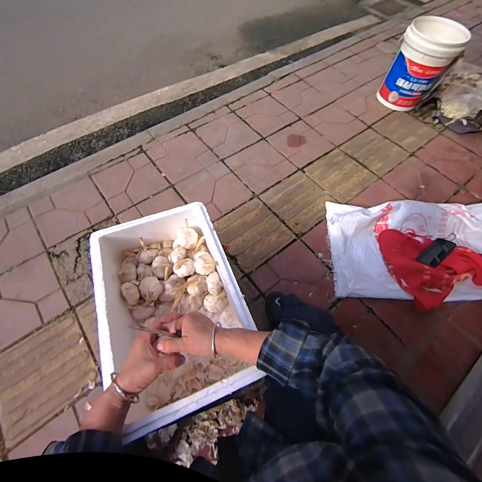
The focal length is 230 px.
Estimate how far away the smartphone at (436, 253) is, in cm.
97.4
